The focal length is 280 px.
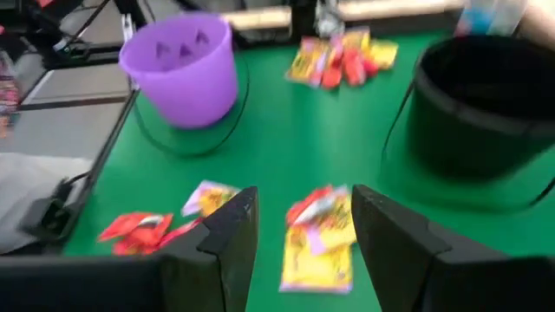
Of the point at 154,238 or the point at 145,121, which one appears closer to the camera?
the point at 154,238

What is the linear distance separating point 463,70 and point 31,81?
9.883ft

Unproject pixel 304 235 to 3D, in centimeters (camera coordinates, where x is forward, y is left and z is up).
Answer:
(34.7, -3.4, -9.9)

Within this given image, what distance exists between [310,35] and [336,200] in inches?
15.99

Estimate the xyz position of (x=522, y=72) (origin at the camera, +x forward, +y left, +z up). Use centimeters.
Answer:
(36.1, -31.7, 10.6)

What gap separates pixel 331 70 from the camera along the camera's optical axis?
53.2 cm

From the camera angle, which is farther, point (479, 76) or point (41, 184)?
point (41, 184)

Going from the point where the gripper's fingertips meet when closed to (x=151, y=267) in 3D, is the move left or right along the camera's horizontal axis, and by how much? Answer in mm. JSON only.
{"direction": "left", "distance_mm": 26}

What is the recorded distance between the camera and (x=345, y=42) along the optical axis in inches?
23.05

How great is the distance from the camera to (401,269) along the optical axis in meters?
0.071

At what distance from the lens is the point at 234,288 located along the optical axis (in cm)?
7.2

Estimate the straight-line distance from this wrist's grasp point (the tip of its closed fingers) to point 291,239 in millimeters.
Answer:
256

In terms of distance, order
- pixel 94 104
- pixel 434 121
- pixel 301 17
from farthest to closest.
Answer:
pixel 94 104, pixel 301 17, pixel 434 121

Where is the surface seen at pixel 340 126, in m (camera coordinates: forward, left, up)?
(0.464, -0.104, 0.047)

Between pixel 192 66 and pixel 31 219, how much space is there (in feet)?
0.931

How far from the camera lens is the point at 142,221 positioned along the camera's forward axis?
0.363 m

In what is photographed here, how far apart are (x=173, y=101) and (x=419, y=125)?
34.4 cm

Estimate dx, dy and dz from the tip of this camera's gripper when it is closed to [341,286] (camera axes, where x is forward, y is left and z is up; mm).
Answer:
(199, -60, -127)

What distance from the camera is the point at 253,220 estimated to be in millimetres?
91

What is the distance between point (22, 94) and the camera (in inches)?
86.67

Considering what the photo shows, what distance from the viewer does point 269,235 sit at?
1.183ft

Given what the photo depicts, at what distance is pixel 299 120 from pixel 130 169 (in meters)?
0.291

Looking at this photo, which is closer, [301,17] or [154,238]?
[154,238]

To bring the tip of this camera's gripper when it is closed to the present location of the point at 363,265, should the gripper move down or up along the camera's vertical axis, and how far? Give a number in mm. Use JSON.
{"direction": "down", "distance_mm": 110}

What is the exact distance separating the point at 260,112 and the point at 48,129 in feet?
6.877

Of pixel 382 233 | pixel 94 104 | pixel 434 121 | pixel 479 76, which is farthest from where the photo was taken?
pixel 94 104

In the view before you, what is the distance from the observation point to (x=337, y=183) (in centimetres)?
39.7
